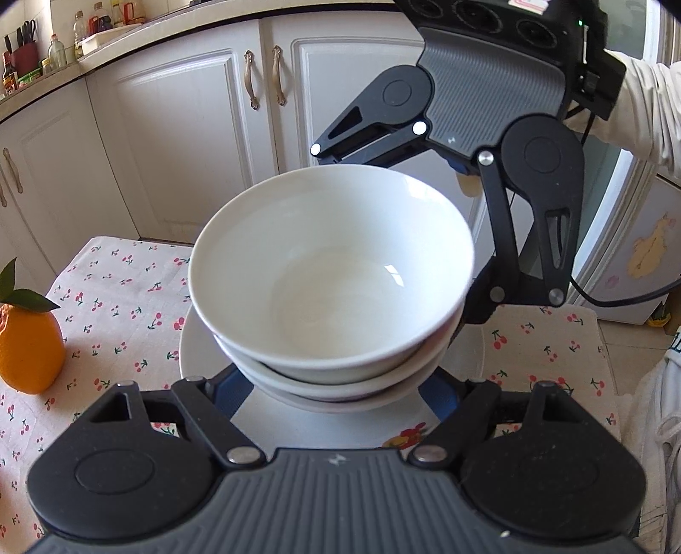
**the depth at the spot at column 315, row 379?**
Its depth is about 9 cm.

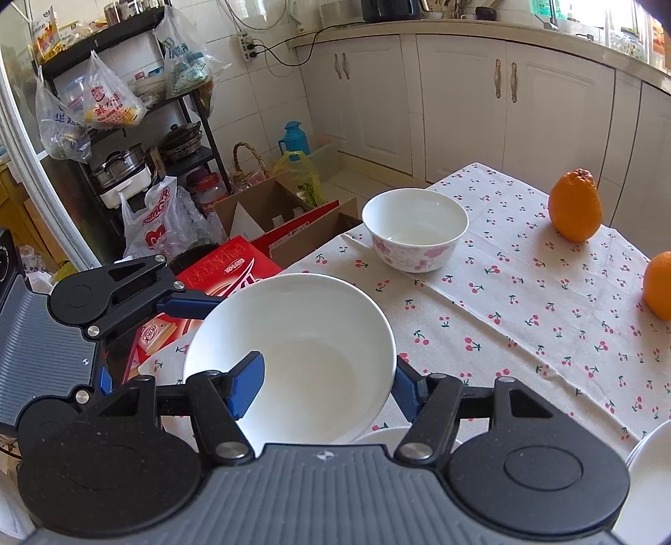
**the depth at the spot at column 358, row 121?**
Its depth is about 143 cm.

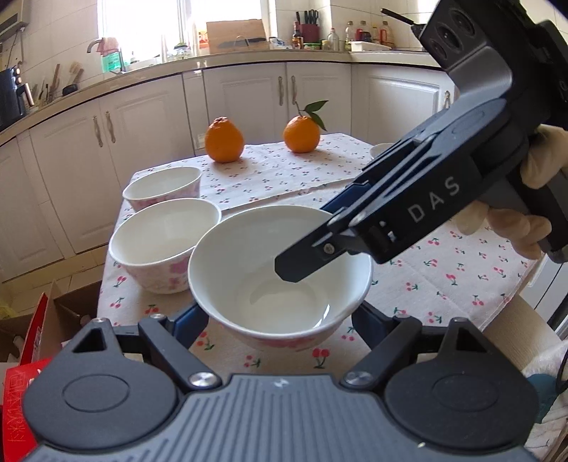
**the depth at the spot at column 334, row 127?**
Its depth is about 129 cm.

